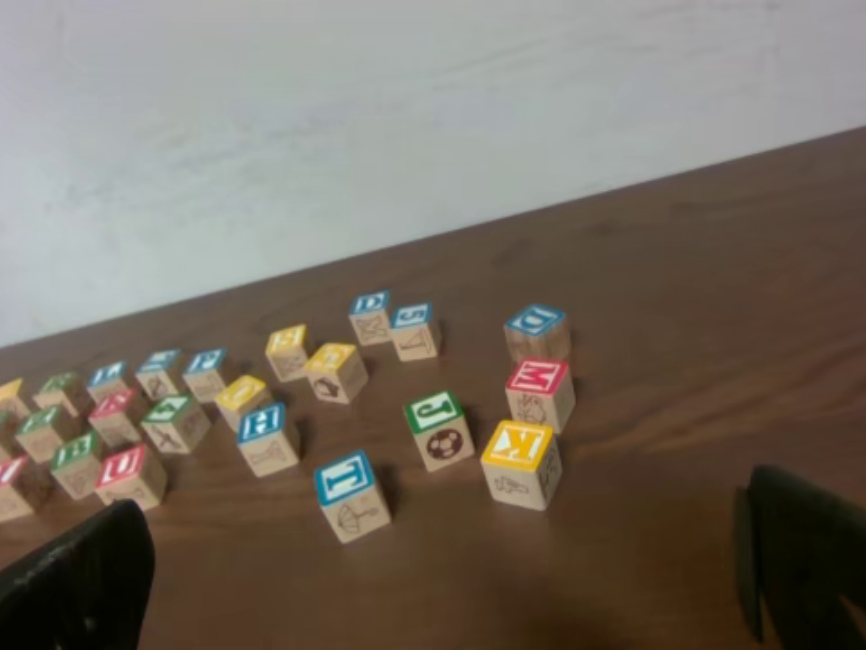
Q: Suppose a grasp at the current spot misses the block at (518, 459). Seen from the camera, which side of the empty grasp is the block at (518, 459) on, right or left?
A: right
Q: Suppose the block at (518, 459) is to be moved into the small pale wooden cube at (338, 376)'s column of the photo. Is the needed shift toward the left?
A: yes
